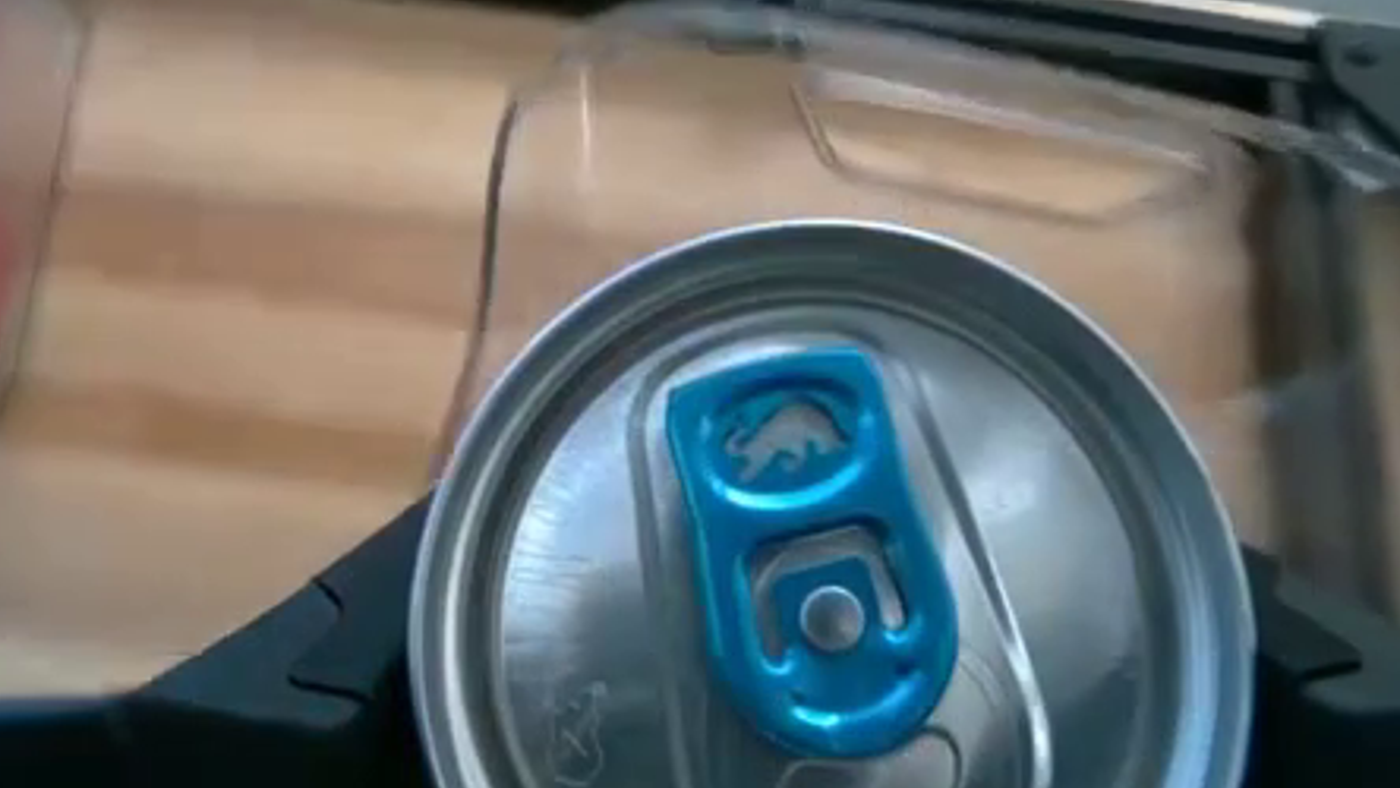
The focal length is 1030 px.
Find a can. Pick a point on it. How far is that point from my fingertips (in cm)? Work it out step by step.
Where the fingertips would meet: pixel (775, 492), depth ≈ 10.9 cm
Can: pixel (834, 603), depth ≈ 6.8 cm
Ahead = object depth − fingertip depth = 6.8 − 10.9 = -4.1 cm
Right of the fingertips ≈ 0.0 cm
Down from the fingertips ≈ 0.1 cm
Total distance = √(ahead² + right² + down²) = √((-4.1)² + 0.0² + 0.1²) = 4.1 cm
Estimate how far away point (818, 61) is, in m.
0.30
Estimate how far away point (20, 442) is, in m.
0.24
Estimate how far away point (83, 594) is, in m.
0.23
